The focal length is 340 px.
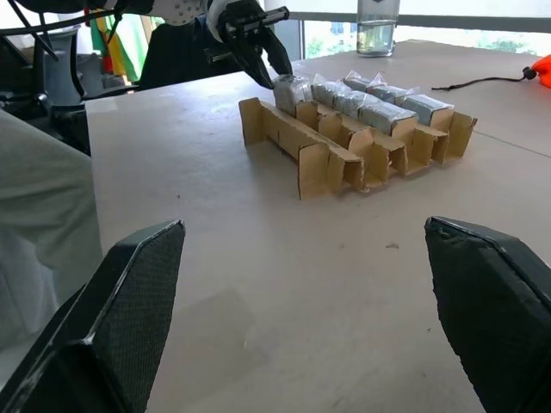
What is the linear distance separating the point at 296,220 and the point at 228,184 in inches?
3.54

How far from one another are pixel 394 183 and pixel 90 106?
22.14 inches

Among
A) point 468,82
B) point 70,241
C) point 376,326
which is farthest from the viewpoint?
point 70,241

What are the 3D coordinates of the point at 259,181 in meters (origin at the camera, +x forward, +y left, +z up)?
(0.322, 0.011, 0.023)

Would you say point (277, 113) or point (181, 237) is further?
point (277, 113)

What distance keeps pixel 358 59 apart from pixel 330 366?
67.8 cm

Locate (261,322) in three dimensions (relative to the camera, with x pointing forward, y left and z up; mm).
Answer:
(186, 5, -64)

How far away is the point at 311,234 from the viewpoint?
0.814ft

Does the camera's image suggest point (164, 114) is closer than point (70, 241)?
Yes

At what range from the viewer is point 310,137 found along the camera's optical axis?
297 mm

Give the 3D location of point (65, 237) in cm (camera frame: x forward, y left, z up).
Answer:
(68.1, 41.5, -6.3)

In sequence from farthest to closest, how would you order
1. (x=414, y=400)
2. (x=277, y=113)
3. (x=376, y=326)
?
(x=277, y=113) → (x=376, y=326) → (x=414, y=400)

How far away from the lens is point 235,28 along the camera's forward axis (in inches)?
15.20

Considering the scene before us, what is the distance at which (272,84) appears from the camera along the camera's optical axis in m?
0.377

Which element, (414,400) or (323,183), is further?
(323,183)

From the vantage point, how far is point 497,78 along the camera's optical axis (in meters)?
0.502

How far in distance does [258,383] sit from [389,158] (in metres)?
0.217

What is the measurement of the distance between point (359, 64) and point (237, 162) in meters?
0.447

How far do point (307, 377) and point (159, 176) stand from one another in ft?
0.829

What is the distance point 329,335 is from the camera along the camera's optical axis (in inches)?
6.89

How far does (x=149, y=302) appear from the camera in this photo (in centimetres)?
7.5

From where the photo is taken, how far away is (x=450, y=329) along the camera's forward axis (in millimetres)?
85

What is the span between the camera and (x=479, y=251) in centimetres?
7.3
